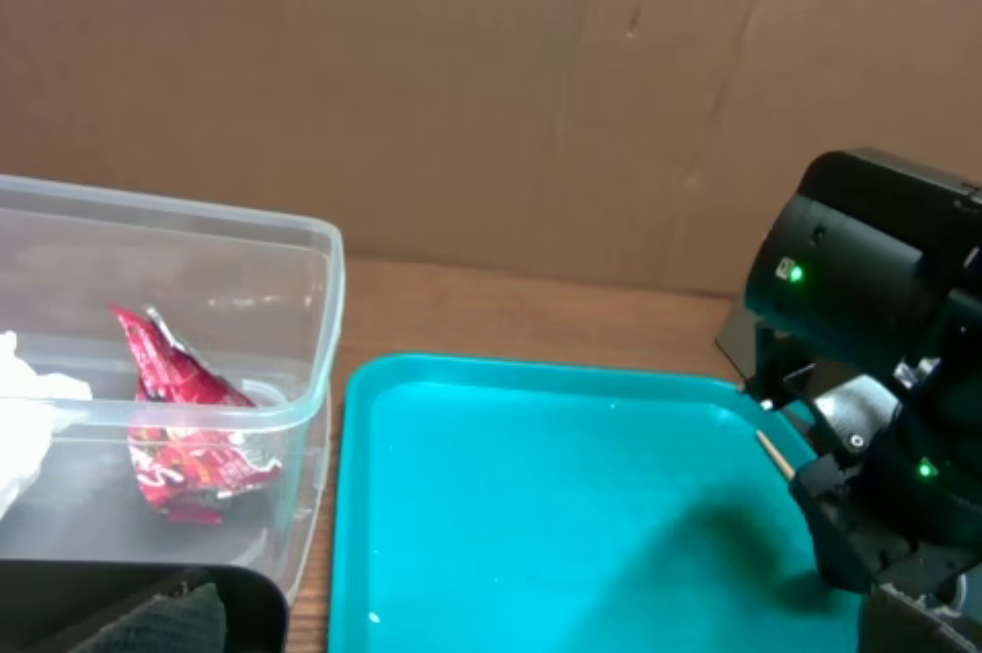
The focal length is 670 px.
[INFO] the teal tray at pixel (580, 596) left or right of hand: Right.
[INFO] forward reach from the fingertips to the teal tray: 0.166m.
